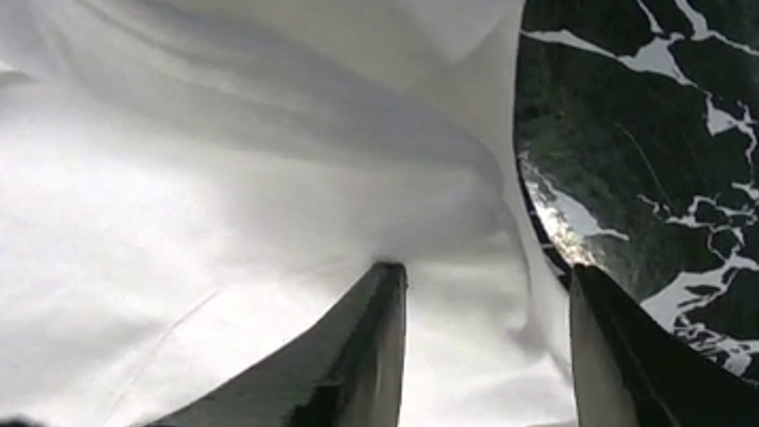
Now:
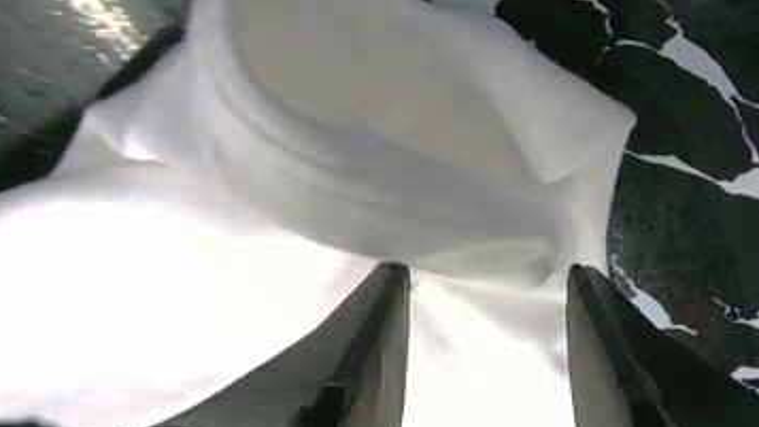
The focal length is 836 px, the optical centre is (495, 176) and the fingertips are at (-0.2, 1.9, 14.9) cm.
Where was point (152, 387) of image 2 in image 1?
[61, 334]
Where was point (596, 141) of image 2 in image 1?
[489, 24]
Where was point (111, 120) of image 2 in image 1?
out of view
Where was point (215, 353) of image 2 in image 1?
[127, 291]
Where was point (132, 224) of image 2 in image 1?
[16, 151]
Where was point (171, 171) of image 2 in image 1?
[38, 83]
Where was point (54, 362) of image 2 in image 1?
out of view
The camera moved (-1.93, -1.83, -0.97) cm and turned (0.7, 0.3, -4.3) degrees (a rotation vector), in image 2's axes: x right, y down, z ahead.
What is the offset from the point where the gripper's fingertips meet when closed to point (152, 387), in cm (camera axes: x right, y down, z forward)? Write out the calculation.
Match in image 1: (61, 334)
Lens distortion: small
Corrected for the turn = (61, 334) rotated by (-0.7, -0.3, 4.3) degrees = (43, 312)
Shift in x = 43 − 152 = -109 px
Pixels from centre = 43 − 495 = -452 px
Depth = (focal length × move right − pixels from centre × move ahead) ÷ shift = (836 × (-1.93) − (-452) × (-0.97)) ÷ (-109) = (-1613.48 − 438.44) ÷ (-109) = -2051.92 ÷ (-109) = 18.8 cm
Right of the camera = (x − centre x) × depth ÷ focal length = (152 − 495) × 18.8 ÷ 836 = -7.7 cm
Down from the camera = (y − centre y) × depth ÷ focal length = (387 − 176) × 18.8 ÷ 836 = 4.7 cm
From the fingertips = (right, down, depth) − fingertips = (-7.7, 4.7, 18.8) − (-0.2, 1.9, 14.9) = (-7.5, 2.8, 3.9) cm
Between the fingers? no
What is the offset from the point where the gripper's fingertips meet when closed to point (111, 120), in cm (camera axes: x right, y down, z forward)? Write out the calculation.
Match in image 1: out of view, so can't triangulate
Depth by eye ≈ 14.0 cm
Right of the camera = (x − centre x) × depth ÷ focal length = (111 − 495) × 14.0 ÷ 836 = -6.4 cm
Down from the camera = (y − centre y) × depth ÷ focal length = (120 − 176) × 14.0 ÷ 836 = -0.9 cm
From the fingertips = (right, down, depth) − fingertips = (-6.4, -0.9, 14.0) − (-0.2, 1.9, 14.9) = (-6.2, -2.8, -0.9) cm
Between the fingers? no
